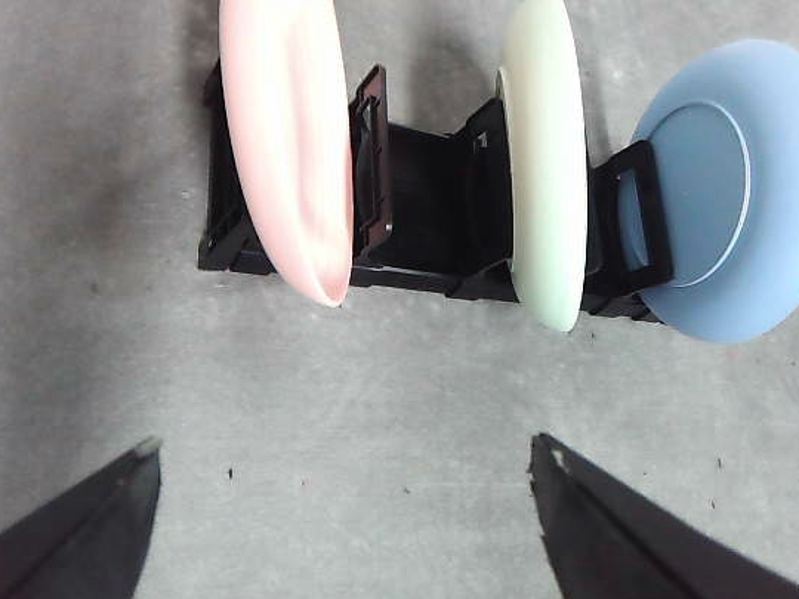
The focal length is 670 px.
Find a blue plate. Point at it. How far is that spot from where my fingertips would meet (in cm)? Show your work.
Where the fingertips would meet: at (352, 457), depth ≈ 12.3 cm
Blue plate: at (725, 126), depth ≈ 42.0 cm
Forward = object depth - fingertip depth = 42.0 - 12.3 = 29.7 cm
Right of the fingertips ≈ 23.4 cm
Down from the fingertips ≈ -13.5 cm
Total distance = √(forward² + right² + down²) = √(29.7² + 23.4² + (-13.5)²) = 40.1 cm
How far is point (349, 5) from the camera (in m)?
0.494
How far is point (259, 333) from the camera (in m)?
0.394
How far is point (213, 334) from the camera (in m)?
0.381
